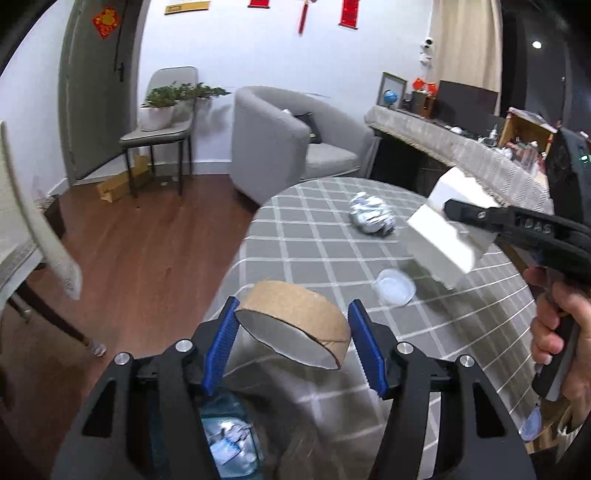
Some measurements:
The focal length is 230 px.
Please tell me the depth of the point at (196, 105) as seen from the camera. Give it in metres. Estimated at 1.216 m.
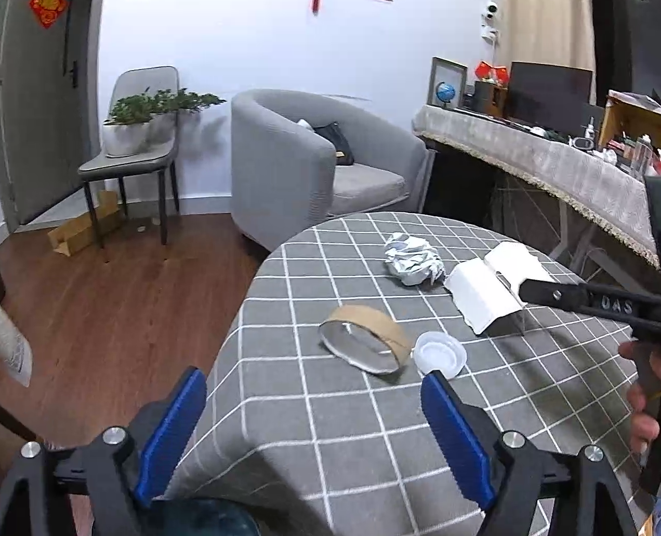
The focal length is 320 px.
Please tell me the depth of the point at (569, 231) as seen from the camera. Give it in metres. Estimated at 1.018 m.
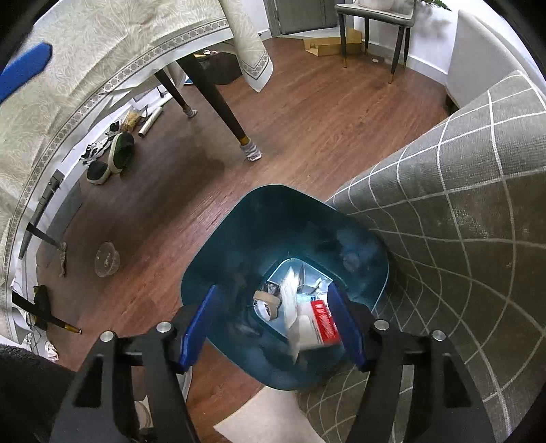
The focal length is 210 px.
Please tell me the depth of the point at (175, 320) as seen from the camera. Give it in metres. Estimated at 0.079 m.
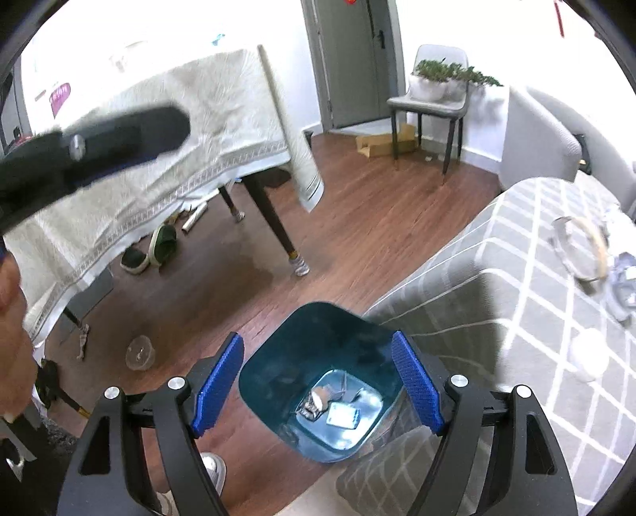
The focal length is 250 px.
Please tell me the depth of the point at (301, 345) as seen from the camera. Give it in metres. Estimated at 0.475 m.
